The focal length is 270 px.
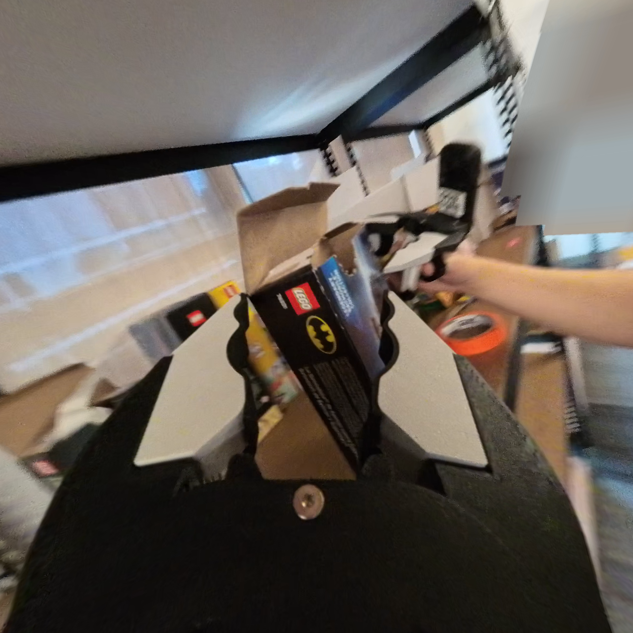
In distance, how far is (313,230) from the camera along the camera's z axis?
7.05 inches

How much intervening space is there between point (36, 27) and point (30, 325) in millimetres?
436

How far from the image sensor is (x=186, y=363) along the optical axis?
0.286 ft

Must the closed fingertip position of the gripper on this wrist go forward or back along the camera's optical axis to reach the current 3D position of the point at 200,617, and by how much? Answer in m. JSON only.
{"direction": "back", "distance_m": 0.115}

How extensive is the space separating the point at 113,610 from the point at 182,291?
73.5 cm

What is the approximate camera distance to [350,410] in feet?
0.552

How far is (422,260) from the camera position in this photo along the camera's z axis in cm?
27.4

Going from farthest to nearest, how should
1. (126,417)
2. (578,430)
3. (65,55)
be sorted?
(578,430) > (65,55) > (126,417)

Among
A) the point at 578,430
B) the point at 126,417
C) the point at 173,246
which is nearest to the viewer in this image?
the point at 126,417

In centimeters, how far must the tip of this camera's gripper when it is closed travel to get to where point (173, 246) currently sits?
67.1

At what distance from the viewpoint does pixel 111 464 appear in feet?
0.197

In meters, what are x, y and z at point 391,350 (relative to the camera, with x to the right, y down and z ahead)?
(0.027, 0.012, 0.096)

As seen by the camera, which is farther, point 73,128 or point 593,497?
point 593,497

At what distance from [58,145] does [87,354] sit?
0.385 metres

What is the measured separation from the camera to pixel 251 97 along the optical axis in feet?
1.972

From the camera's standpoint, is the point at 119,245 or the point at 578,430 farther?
the point at 578,430

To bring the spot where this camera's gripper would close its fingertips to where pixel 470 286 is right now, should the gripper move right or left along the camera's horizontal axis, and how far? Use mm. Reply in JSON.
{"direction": "right", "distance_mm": 216}

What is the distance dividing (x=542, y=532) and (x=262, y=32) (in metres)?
0.645

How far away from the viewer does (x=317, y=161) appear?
1109mm

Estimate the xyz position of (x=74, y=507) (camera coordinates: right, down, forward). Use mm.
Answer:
(-48, 38, 53)

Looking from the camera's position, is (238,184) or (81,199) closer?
(81,199)

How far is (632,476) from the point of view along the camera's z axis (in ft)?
3.623

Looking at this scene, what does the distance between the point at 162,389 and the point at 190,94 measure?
0.637 meters

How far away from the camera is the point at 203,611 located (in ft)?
0.127

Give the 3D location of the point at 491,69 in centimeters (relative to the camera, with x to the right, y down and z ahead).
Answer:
(48.0, -67.7, 72.7)

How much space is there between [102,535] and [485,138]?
11.281 feet

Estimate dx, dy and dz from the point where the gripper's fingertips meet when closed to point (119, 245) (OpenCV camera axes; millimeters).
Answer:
(-443, -146, 445)
